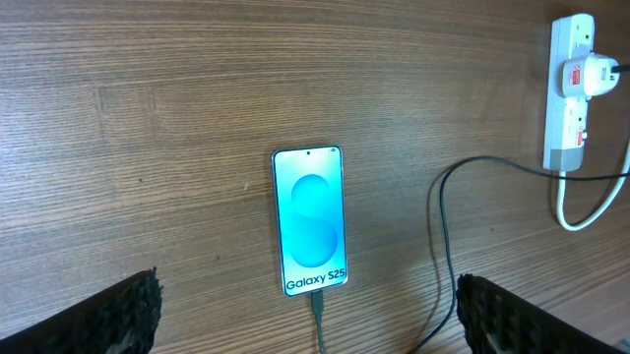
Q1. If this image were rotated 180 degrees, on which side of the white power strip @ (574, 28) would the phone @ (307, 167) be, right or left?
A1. right

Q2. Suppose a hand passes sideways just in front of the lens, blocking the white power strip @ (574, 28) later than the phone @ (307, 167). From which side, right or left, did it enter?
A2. left

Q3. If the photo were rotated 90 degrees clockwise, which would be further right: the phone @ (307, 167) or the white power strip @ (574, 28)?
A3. the white power strip

